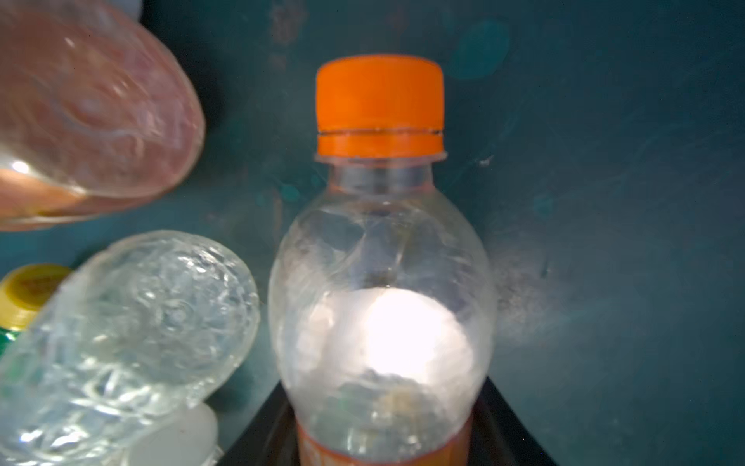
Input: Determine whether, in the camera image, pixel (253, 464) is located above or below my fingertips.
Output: below
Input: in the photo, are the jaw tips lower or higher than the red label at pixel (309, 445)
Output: higher
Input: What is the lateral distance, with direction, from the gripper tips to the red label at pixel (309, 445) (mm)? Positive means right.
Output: -15
